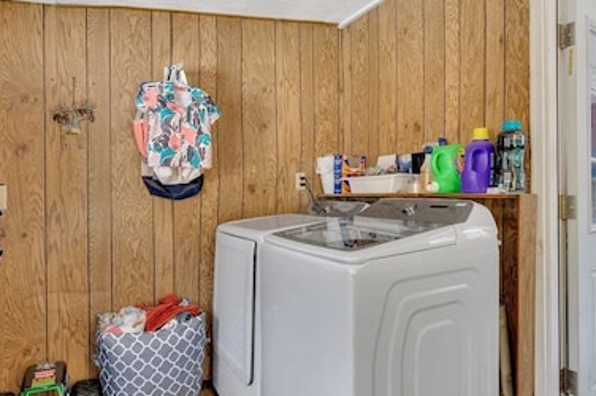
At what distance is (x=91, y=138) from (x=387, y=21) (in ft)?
6.18

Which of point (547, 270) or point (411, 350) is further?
point (547, 270)

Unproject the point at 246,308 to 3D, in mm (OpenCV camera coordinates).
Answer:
(-224, 504, 2081)

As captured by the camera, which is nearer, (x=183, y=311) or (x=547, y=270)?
(x=547, y=270)

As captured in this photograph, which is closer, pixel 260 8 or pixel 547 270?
pixel 547 270

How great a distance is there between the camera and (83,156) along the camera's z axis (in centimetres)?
269

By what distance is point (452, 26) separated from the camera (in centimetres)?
222

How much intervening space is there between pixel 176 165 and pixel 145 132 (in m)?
0.25

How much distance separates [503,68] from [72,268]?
2.51 m

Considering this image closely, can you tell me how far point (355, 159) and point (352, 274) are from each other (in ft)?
5.64

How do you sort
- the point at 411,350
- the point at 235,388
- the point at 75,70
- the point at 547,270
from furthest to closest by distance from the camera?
the point at 75,70
the point at 235,388
the point at 547,270
the point at 411,350

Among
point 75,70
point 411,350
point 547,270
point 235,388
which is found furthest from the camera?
point 75,70

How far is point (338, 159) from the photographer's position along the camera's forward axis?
2853 millimetres

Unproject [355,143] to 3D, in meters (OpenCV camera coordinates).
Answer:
(0.42, -0.38, 3.09)

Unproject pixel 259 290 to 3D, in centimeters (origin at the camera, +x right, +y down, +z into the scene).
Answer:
(-16, 40, 196)

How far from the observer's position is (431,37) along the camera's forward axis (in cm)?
237

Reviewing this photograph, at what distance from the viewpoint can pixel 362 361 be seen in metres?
1.30

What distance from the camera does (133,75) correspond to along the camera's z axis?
277 centimetres

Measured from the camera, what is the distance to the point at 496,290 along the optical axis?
5.45 ft

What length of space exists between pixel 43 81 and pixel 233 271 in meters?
1.51

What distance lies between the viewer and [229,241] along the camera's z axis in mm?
2430

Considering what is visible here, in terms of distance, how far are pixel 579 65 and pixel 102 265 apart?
2.66 m

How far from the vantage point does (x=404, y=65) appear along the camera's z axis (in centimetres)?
259
